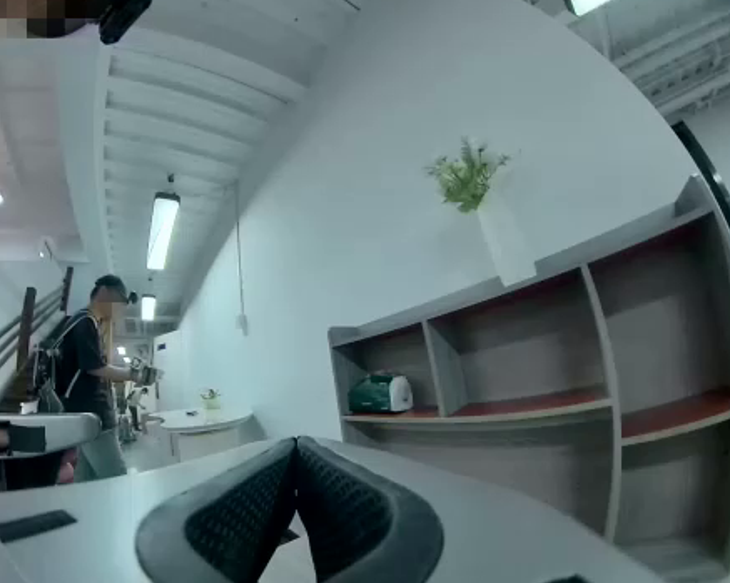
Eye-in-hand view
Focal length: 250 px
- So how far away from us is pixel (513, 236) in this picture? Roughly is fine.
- Roughly 46 cm.
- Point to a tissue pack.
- (380, 391)
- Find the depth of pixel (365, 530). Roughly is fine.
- Pixel (365, 530) sits about 6 cm away.
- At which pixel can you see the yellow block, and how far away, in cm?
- The camera can't see the yellow block from here.
